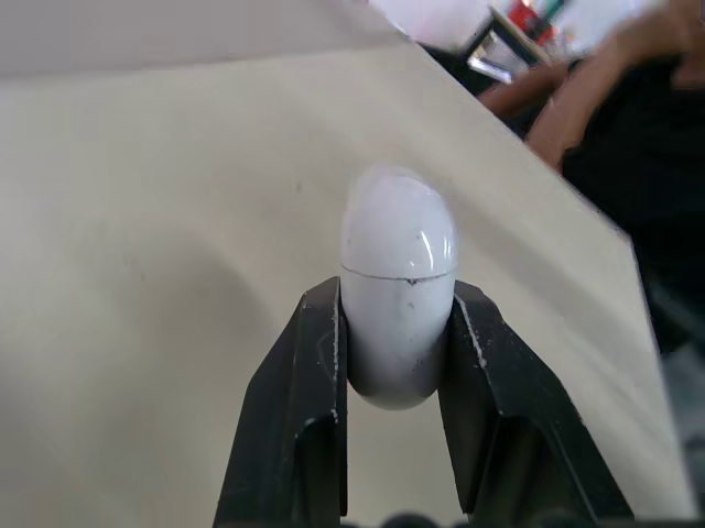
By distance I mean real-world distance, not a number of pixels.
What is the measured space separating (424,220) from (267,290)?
10.5 centimetres

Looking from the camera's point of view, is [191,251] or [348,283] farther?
[191,251]

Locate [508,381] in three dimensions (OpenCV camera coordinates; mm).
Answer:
(22, 16, 62)

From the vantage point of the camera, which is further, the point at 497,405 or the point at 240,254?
the point at 240,254

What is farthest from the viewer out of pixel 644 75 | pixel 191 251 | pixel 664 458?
pixel 644 75

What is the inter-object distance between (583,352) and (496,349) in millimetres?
274

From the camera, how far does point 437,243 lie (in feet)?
0.229

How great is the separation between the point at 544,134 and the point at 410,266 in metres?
0.906

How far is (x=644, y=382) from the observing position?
1.077ft

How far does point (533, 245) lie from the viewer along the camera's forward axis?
36.7 cm

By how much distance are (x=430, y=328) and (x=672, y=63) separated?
1.041 m

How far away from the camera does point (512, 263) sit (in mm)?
317

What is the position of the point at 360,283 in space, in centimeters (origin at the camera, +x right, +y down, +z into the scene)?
(0.1, 0.3, 7.0)

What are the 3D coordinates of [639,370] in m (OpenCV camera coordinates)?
(0.226, 0.081, 0.337)

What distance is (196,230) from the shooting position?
0.535ft

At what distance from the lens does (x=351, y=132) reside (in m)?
0.294

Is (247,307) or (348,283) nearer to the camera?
(348,283)

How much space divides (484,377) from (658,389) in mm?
358

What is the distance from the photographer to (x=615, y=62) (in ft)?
2.736

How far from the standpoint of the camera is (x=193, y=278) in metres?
0.149

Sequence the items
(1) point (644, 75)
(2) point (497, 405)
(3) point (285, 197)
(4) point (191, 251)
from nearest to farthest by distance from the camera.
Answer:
1. (2) point (497, 405)
2. (4) point (191, 251)
3. (3) point (285, 197)
4. (1) point (644, 75)

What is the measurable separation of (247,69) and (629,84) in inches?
34.11

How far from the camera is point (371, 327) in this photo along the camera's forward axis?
7.1 centimetres
